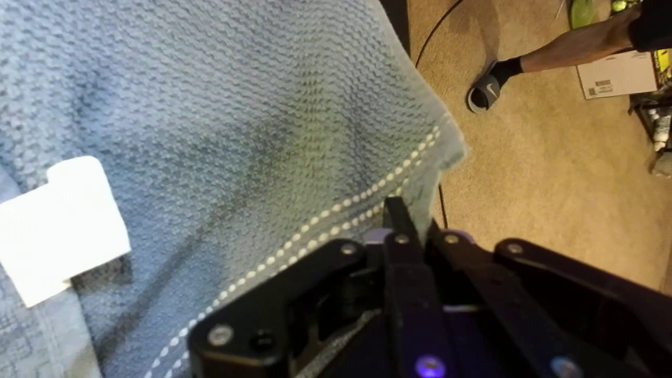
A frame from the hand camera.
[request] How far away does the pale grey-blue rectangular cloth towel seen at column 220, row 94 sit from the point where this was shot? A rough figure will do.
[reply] 0.18 m
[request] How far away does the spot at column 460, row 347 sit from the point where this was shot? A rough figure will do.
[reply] 0.08 m
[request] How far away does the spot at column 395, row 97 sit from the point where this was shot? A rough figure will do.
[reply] 0.21 m
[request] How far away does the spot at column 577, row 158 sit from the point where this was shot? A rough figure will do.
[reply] 2.10 m
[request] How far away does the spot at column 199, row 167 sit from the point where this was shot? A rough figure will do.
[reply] 0.18 m
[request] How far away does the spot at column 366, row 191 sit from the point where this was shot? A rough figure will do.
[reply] 0.21 m
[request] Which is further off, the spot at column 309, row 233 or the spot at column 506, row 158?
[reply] the spot at column 506, row 158
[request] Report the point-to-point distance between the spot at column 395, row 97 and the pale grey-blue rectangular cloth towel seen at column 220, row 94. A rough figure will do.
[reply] 0.09 m
